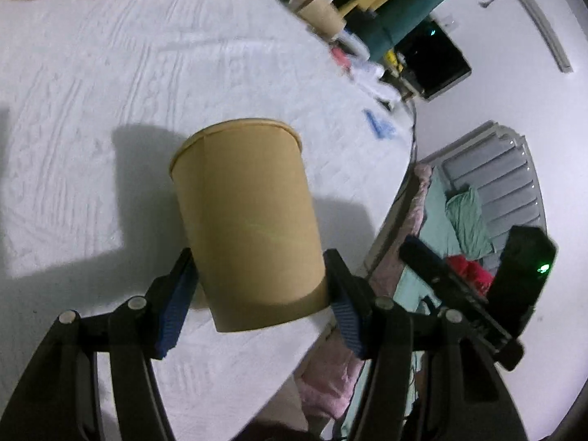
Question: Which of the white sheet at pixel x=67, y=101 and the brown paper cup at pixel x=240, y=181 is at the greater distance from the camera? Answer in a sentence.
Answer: That's the white sheet.

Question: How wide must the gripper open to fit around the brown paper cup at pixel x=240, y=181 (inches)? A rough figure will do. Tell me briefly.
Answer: Close to 2 inches.

